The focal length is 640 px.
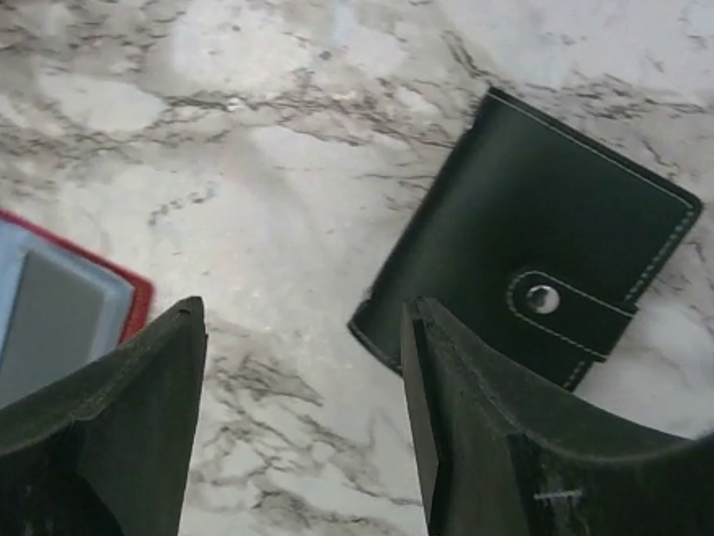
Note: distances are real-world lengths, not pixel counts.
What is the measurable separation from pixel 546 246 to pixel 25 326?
0.793ft

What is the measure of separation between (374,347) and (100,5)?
202mm

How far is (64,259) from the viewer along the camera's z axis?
0.960ft

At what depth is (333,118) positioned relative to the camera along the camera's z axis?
25.4 cm

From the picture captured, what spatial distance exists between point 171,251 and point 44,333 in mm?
76

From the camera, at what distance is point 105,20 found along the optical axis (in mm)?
285

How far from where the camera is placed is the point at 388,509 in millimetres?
264

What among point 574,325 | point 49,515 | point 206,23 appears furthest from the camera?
point 206,23

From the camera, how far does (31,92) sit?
11.94 inches

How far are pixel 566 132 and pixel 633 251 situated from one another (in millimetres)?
43

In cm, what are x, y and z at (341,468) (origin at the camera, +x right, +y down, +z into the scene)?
(-0.7, 8.2, 26.9)

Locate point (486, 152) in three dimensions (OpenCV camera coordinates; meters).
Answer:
(0.044, -0.040, 0.219)

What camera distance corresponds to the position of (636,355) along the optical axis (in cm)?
22.8

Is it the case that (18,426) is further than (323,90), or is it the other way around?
(323,90)

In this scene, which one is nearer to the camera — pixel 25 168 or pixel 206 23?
pixel 206 23

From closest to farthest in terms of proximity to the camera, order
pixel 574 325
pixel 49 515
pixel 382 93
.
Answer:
1. pixel 49 515
2. pixel 574 325
3. pixel 382 93

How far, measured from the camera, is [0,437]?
73 millimetres

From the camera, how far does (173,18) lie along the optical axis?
27.3cm

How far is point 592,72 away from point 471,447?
17.7cm

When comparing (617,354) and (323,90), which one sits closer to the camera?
(617,354)

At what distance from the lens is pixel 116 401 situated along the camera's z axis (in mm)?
89

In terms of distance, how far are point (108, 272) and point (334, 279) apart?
0.110 metres

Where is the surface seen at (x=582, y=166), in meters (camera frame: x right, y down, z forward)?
(0.073, -0.033, 0.207)
